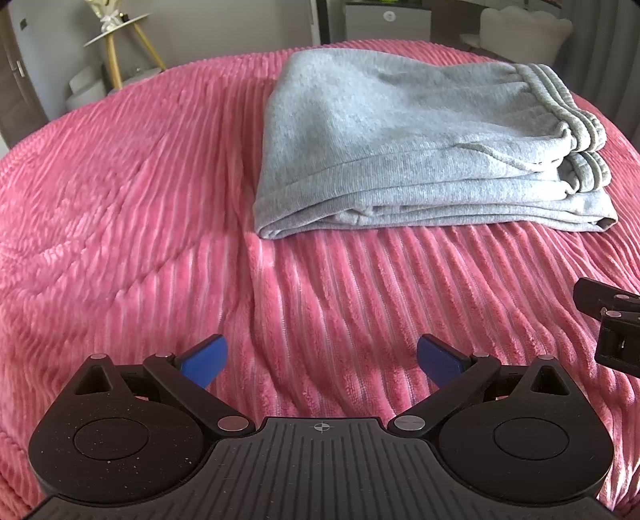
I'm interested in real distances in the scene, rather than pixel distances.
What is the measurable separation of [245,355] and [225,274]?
2.18 inches

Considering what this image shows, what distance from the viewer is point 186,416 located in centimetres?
6.2

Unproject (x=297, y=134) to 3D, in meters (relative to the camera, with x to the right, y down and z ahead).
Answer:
(-0.016, -0.090, 0.188)

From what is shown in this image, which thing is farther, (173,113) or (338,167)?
(173,113)

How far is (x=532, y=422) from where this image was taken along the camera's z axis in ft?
0.176

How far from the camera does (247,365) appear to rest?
14.6 cm

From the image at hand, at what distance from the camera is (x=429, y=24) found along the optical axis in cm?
96.7

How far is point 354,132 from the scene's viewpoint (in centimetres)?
17.8

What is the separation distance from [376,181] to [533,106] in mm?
172

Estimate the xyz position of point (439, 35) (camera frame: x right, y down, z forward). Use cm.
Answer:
(55.2, -109.2, 102.7)

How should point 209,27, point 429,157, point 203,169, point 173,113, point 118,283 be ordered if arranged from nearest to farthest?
point 429,157 < point 118,283 < point 203,169 < point 173,113 < point 209,27

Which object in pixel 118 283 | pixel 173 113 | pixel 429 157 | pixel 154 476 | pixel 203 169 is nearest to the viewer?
pixel 154 476

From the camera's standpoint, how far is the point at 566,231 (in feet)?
0.602

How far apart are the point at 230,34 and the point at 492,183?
199.6 cm

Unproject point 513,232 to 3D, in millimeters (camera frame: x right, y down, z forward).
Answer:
(131, -25, 178)

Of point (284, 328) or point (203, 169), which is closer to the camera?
point (284, 328)

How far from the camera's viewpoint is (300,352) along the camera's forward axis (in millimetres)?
149

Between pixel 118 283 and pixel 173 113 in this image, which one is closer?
pixel 118 283

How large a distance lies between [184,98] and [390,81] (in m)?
0.332

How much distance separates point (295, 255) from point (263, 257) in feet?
0.065

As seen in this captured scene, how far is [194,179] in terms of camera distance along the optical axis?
0.803 ft

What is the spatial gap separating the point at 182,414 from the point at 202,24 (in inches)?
84.20

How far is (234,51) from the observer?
59.24 inches
